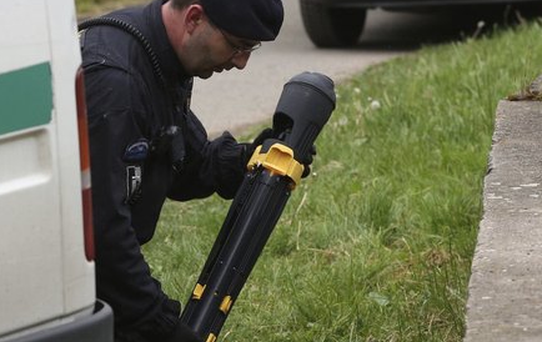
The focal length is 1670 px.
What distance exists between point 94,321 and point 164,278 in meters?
2.50

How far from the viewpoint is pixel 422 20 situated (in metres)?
11.3

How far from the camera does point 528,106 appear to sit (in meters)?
5.68

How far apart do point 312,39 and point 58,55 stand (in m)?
7.43

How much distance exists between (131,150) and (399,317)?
128 centimetres

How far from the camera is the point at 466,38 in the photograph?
10118 millimetres

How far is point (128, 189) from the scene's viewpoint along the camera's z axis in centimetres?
424

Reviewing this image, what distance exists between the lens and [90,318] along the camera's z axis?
10.7 feet

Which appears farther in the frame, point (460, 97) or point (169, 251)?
point (460, 97)

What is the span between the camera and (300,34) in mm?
11178

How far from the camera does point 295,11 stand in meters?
12.2

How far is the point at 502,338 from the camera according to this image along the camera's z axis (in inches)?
136

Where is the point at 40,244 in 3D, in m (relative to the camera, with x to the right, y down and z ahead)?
(-0.43, 0.14, 3.13)

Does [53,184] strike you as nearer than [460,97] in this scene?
Yes

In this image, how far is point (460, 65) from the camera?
8192 millimetres

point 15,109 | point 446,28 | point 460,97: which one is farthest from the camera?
point 446,28

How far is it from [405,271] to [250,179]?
1172mm

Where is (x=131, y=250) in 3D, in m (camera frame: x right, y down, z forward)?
(-0.35, 0.20, 4.16)

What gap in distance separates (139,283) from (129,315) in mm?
94

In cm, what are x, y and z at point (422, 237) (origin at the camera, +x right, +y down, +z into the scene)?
(52, 23, 582)

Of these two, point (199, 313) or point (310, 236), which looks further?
point (310, 236)

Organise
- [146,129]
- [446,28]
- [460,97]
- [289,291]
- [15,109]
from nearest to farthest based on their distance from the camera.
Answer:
1. [15,109]
2. [146,129]
3. [289,291]
4. [460,97]
5. [446,28]

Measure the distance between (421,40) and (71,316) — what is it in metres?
7.49
